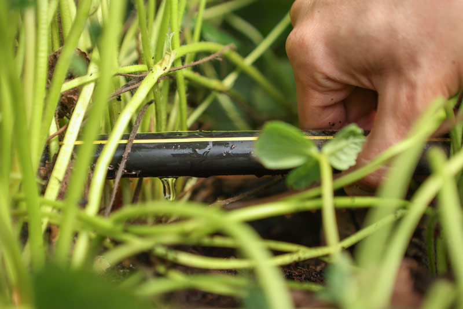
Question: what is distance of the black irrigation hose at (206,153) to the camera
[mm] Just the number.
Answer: 209

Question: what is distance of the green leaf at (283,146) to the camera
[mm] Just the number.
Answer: 146

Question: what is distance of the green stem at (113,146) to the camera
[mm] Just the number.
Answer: 176

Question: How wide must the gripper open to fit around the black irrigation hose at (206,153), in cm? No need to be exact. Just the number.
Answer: 2

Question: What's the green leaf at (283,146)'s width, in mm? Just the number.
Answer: 18

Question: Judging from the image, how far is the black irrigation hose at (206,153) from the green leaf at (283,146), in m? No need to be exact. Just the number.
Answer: 0.07

